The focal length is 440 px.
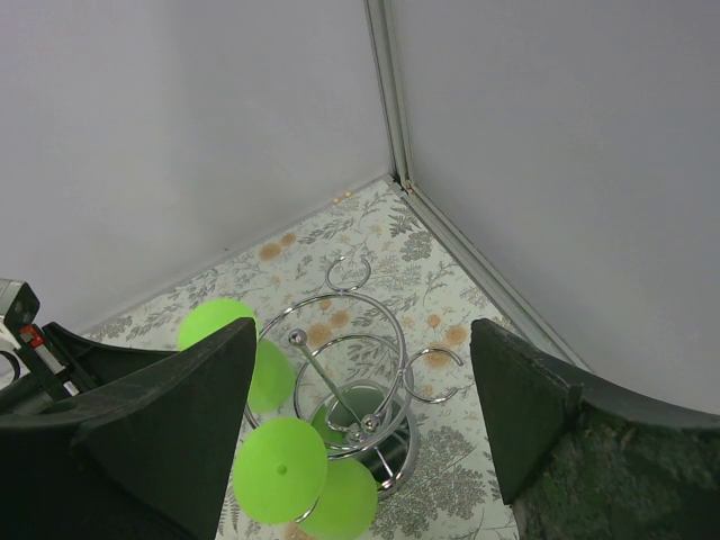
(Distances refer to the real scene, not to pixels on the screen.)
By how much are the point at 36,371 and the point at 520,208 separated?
1.776 ft

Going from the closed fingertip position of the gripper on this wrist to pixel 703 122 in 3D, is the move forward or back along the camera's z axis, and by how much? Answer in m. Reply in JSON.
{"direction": "forward", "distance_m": 0.154}

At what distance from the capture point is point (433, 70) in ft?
1.966

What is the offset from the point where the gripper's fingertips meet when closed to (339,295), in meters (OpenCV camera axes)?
(-0.038, 0.013, 0.545)

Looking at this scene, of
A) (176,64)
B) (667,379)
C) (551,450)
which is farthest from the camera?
(176,64)

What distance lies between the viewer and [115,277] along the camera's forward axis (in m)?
0.738

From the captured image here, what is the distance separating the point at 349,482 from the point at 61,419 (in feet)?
1.231

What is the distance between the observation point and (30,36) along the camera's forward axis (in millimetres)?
479

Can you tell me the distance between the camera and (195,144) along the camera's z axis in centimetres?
64.8

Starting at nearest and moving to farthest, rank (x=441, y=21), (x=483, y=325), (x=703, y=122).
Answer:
(x=483, y=325)
(x=703, y=122)
(x=441, y=21)

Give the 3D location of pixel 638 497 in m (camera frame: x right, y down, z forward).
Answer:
(0.038, 0.031, 0.061)

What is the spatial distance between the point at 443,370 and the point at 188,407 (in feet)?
1.765

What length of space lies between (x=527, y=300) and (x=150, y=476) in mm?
661

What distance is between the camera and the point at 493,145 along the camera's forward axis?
1.841ft

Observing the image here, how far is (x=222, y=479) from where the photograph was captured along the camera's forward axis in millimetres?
117

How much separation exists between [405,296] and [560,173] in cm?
29.4

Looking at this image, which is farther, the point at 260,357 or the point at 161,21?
the point at 161,21

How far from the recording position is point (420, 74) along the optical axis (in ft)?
2.090

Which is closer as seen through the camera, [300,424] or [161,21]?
[300,424]

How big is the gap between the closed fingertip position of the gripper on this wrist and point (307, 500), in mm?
219

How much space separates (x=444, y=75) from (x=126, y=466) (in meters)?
0.608

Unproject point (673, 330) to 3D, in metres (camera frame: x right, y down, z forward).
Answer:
(0.304, 0.054, 0.428)

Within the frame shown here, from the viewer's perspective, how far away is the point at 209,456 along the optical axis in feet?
0.351

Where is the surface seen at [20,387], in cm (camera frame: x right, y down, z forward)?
(-26.7, 8.8, 33.9)

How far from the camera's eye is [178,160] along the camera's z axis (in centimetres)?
65.3

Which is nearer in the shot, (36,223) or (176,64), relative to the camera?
(176,64)

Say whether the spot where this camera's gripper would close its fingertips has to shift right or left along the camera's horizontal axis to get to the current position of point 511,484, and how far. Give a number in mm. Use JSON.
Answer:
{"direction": "right", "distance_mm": 37}
